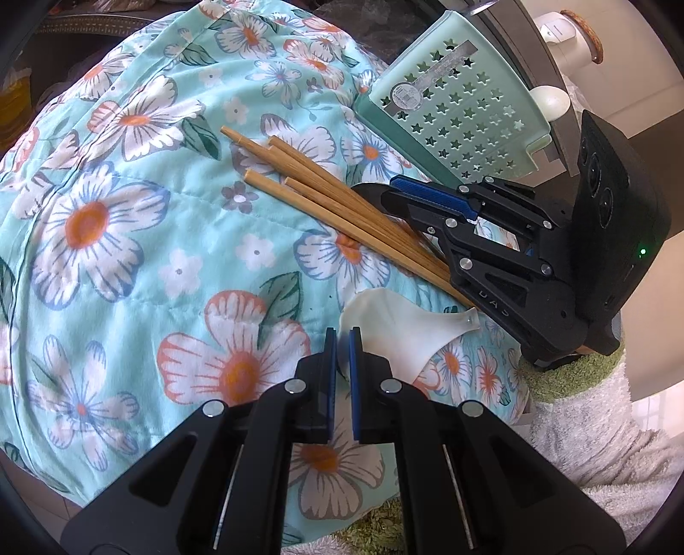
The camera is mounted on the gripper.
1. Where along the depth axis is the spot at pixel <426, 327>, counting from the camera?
The spot at pixel <426, 327> sits about 16.3cm away.
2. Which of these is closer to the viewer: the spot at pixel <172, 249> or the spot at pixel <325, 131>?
It looks like the spot at pixel <172, 249> is nearer.
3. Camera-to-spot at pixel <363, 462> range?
That's 10.4cm.
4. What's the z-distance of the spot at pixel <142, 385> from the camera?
Close to 6.5cm.
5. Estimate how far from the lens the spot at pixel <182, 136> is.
Roughly 9.7cm from the viewpoint.
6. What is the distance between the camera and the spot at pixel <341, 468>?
Estimated at 9.7cm.
